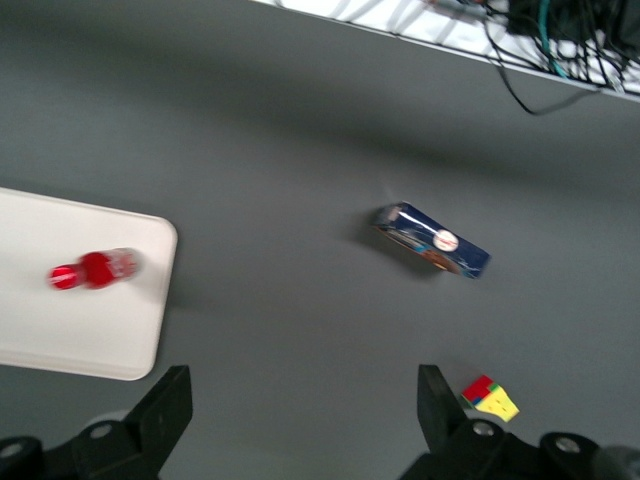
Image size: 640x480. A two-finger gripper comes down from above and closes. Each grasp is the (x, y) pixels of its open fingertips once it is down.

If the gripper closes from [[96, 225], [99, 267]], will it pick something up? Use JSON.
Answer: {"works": false, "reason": "finger_hits_object"}

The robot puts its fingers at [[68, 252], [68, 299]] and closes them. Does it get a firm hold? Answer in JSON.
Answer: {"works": true}

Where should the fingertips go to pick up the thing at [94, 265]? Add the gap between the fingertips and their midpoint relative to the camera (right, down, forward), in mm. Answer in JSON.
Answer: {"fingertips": [[73, 249], [74, 302]], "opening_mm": 67, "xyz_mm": [-318, 45, 485]}

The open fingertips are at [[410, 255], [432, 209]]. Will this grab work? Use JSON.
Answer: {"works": true}

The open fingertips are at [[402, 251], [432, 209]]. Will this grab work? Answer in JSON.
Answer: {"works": true}

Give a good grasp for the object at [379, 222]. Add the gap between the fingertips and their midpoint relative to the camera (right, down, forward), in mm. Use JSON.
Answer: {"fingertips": [[424, 260], [442, 219]], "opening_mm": 68, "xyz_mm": [165, -1, 584]}

